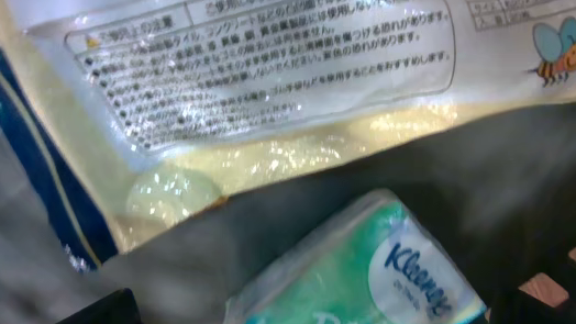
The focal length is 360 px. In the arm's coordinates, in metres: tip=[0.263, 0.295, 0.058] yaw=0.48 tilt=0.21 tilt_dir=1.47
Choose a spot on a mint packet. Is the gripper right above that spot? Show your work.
Mint packet: pixel (364, 297)
Where the gripper would land: (312, 294)
Error right in the image ≈ 0.014 m
Error up in the image ≈ -0.001 m
Image right, in the arm's axes = (cos(yaw), sin(yaw)) = (cos(0.48), sin(0.48)) = (0.887, 0.462)
Image up, in the arm's axes = (-sin(yaw), cos(yaw)) = (-0.462, 0.887)
Move = error right × image right + error up × image up = 0.014 × (0.887, 0.462) + (-0.001) × (-0.462, 0.887) = (0.013, 0.006) m
New position = tip + move = (0.263, 0.295) + (0.013, 0.006) = (0.276, 0.301) m
Length of the move = √(0.013² + 0.006²) = 0.014 m
Lined up (within 0.02 m)? 0.014 < 0.02, so yes
